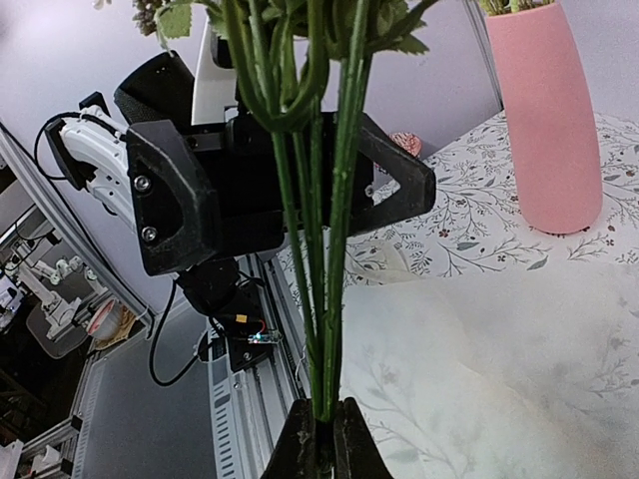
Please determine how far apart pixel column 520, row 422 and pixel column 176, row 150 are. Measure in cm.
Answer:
Straight-line distance, pixel column 520, row 422 to pixel column 176, row 150: 32 cm.
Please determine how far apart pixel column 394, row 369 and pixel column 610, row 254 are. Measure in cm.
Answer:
Straight-line distance, pixel column 394, row 369 to pixel column 610, row 254: 29 cm.
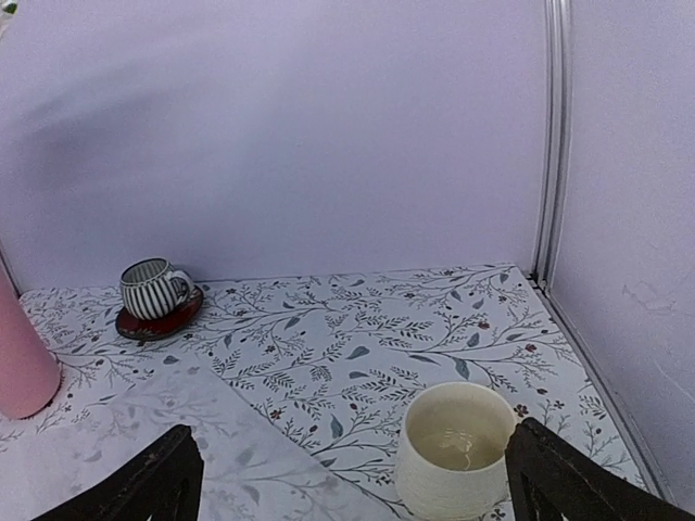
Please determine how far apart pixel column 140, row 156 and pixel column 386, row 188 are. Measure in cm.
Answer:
Straight-line distance, pixel column 140, row 156 to pixel column 386, row 188: 41 cm.
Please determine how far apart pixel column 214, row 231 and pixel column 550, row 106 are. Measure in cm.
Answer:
Straight-line distance, pixel column 214, row 231 to pixel column 550, row 106: 58 cm.
